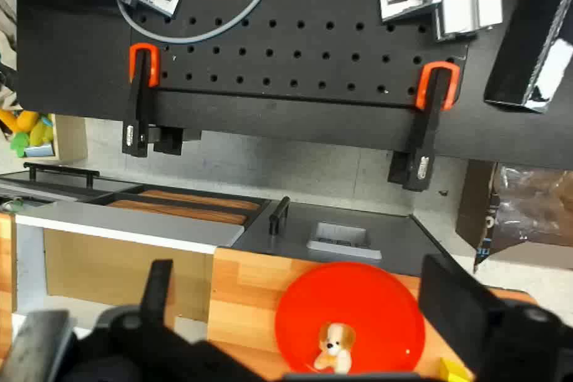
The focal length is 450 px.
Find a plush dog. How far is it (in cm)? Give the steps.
Pixel: (336, 333)
Edges: (319, 345), (350, 350)
Span in the image = √((350 - 319)² + (350 - 345)²) = 31 px
Physical span ≈ 4.0 cm
Depth = focal length · physical span / span in the image = 450 · 4.0 / 31 = 58.1 cm
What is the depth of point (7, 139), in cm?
147.2
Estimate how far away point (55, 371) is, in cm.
9.3
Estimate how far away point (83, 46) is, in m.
0.649
